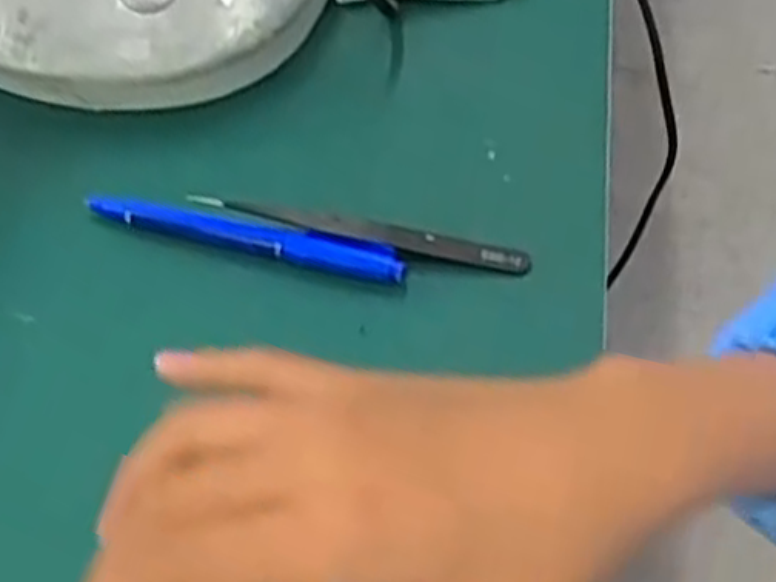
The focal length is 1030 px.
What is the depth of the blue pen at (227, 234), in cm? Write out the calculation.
Edges: (86, 202), (406, 273)
Physical size across the line of sight: about 12.7 cm
Apparent size = sqrt((406 - 86)^2 + (273 - 202)^2) = 328 px
Depth = focal length * physical size / apparent size = 1030 * 12.7 / 328 = 39.9 cm
